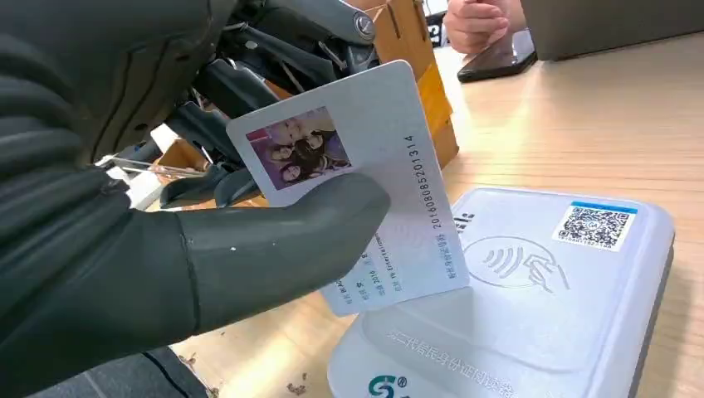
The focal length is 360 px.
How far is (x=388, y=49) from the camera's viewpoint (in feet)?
0.690

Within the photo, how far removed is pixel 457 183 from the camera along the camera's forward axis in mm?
247

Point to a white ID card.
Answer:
(378, 165)

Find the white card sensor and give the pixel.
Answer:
(530, 308)

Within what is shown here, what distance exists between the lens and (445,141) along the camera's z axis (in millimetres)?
261

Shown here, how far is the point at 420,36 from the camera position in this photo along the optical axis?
0.750 ft
